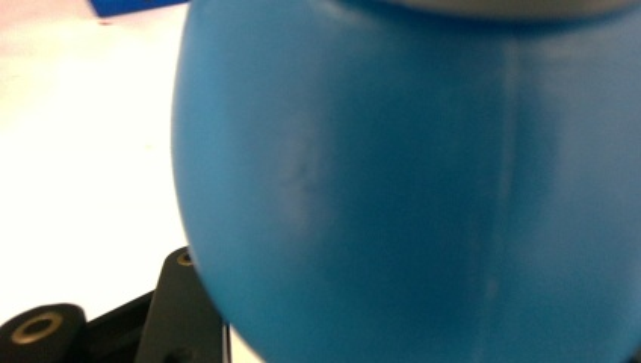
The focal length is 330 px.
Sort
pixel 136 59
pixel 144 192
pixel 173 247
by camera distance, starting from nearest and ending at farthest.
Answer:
pixel 173 247 < pixel 144 192 < pixel 136 59

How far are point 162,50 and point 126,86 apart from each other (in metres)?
0.057

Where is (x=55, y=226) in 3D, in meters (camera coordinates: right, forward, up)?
(-0.188, 0.232, -0.031)

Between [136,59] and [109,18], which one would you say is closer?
[136,59]

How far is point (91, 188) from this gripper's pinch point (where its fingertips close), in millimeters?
228

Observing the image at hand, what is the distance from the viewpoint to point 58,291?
210mm

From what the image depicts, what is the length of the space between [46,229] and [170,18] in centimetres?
25.0

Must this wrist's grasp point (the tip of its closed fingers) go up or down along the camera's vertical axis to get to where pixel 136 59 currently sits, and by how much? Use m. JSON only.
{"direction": "up", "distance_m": 0.130}

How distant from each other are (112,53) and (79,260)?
217mm

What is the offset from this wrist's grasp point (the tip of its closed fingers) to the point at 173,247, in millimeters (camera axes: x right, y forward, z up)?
(-111, 115, -37)

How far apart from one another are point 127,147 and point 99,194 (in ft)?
0.148

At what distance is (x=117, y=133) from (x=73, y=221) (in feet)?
0.266

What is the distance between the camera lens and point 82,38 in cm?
33.8

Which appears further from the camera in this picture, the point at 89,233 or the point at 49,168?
the point at 49,168

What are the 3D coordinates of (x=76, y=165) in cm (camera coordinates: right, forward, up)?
(-19.3, 25.8, 1.3)

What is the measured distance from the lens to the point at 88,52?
0.327 m

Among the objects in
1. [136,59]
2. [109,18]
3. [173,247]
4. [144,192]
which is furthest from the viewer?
[109,18]

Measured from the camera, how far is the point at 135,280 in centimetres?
21.6

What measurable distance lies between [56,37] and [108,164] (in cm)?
19.0

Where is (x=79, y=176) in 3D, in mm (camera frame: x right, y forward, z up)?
(-187, 254, 5)

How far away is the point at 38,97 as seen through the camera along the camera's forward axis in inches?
11.58

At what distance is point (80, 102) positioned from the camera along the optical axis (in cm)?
29.3

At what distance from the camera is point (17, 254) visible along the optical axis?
0.726 ft

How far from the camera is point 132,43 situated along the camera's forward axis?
1.105 ft

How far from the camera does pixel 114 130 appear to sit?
0.278 metres

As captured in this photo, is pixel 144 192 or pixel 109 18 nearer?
pixel 144 192
